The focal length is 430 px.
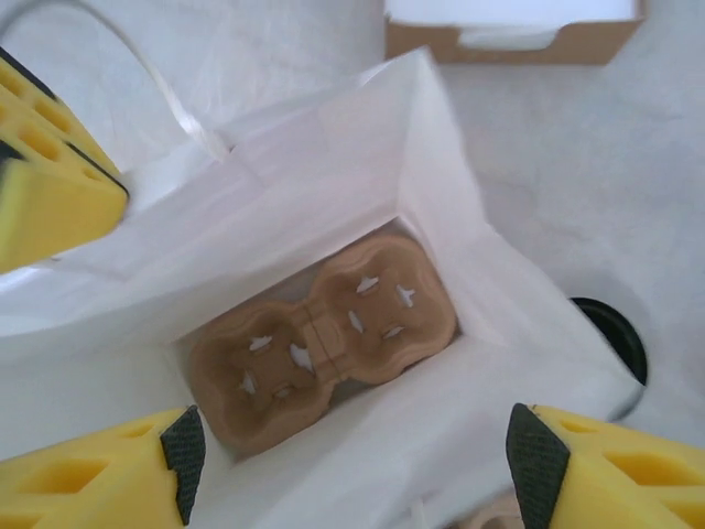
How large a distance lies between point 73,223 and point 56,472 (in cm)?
7.1

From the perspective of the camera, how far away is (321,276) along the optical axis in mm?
342

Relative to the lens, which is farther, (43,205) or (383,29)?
(383,29)

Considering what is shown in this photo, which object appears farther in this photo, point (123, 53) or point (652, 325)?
point (123, 53)

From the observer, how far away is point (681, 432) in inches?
13.74

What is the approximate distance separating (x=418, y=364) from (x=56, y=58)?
478 millimetres

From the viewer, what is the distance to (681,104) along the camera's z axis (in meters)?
0.385

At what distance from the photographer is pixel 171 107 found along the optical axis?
1.394 feet

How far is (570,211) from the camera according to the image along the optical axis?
1.250 ft

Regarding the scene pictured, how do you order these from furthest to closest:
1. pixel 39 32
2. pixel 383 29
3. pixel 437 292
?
1. pixel 39 32
2. pixel 383 29
3. pixel 437 292

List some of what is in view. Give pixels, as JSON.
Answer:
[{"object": "black lid", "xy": [608, 331]}]

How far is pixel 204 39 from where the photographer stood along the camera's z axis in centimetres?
43.7

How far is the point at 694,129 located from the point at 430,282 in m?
0.280

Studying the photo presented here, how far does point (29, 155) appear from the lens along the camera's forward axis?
0.099 m

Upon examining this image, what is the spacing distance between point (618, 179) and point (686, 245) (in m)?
0.079

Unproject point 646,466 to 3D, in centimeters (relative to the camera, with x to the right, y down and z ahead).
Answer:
(4.8, 3.3, 6.9)

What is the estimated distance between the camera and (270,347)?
37.1 centimetres

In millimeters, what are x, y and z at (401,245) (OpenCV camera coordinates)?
(43, -17, 346)
